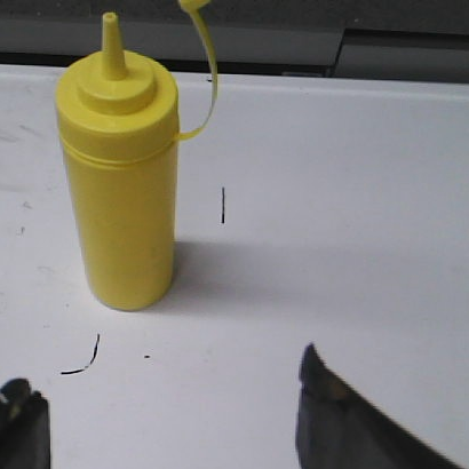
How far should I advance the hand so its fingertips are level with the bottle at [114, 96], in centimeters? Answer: Approximately 17 cm.
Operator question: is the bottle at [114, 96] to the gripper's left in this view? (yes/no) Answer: yes
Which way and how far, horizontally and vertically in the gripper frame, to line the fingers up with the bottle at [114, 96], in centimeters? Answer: Left by 2 cm, up by 5 cm.
